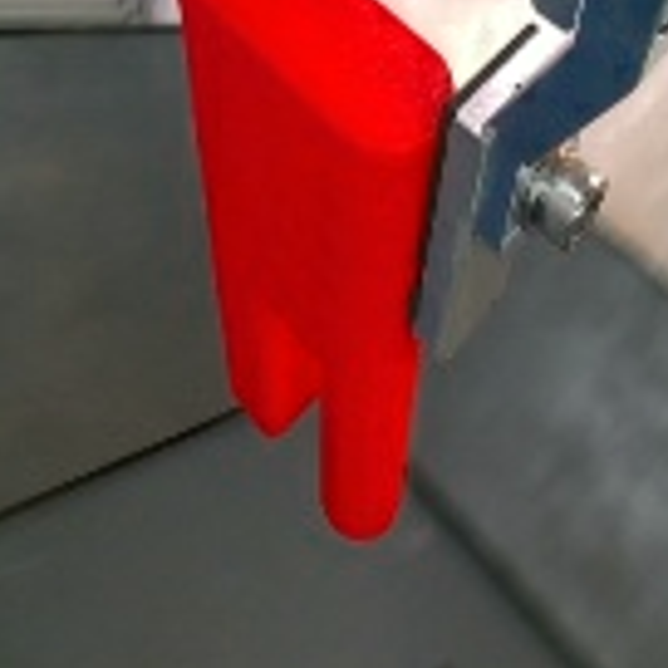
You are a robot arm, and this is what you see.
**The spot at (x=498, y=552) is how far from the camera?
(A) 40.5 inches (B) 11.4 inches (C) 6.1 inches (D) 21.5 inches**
(D) 21.5 inches

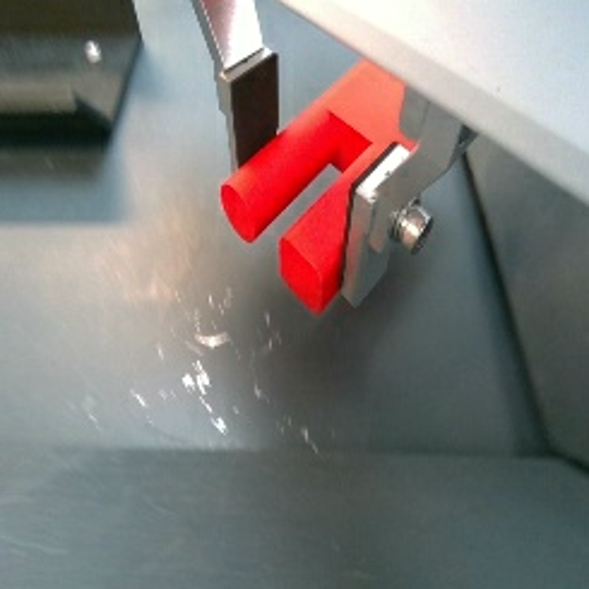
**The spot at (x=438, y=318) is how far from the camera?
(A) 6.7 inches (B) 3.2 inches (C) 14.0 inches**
(A) 6.7 inches

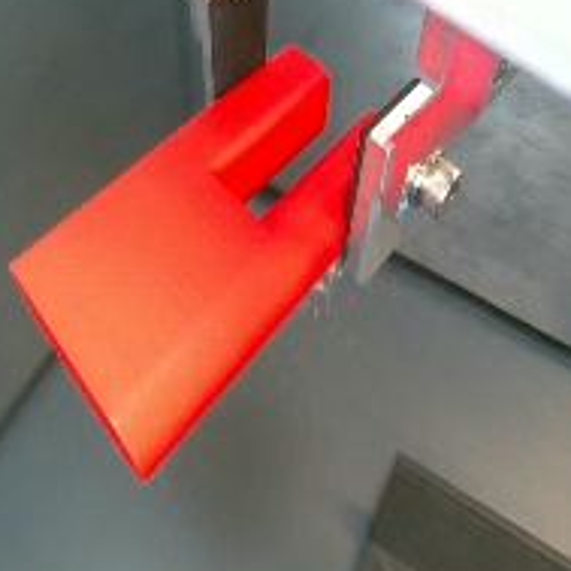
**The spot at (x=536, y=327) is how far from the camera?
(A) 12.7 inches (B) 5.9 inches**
(A) 12.7 inches

